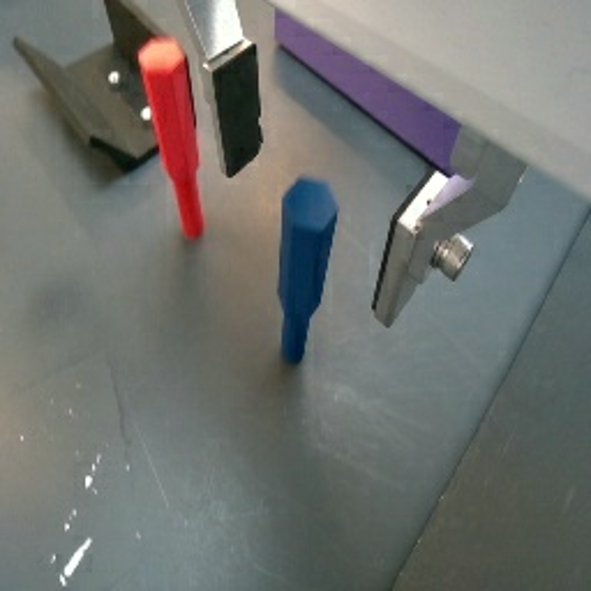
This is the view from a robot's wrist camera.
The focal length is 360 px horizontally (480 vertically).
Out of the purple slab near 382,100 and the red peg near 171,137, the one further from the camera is the purple slab.
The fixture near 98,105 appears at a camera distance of 306 mm.
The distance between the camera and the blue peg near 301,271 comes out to 158 mm.
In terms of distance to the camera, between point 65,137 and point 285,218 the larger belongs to point 65,137.
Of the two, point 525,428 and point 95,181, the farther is point 95,181.
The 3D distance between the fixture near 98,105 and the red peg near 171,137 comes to 157 mm.
